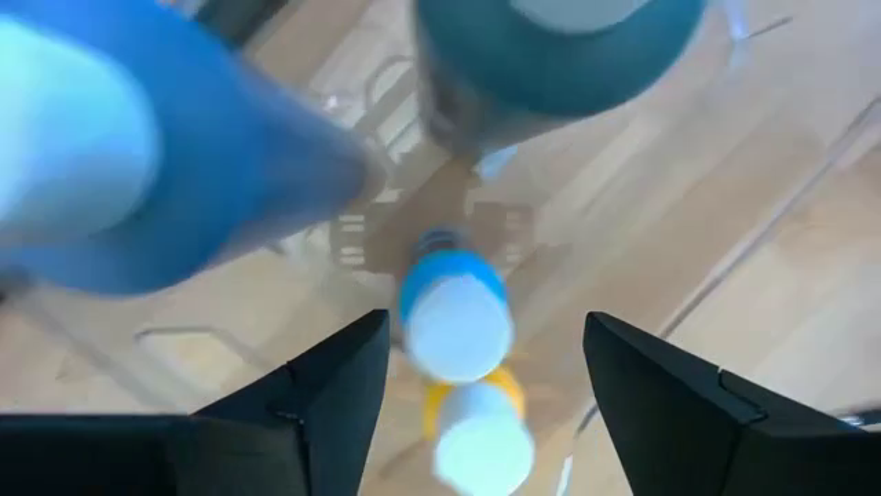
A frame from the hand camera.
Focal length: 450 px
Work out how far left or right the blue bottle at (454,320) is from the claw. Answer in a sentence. That's 0.7 cm to the left.
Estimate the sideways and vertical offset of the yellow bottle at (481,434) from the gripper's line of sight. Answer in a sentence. 0.0 cm to the left and 3.2 cm down should do it.
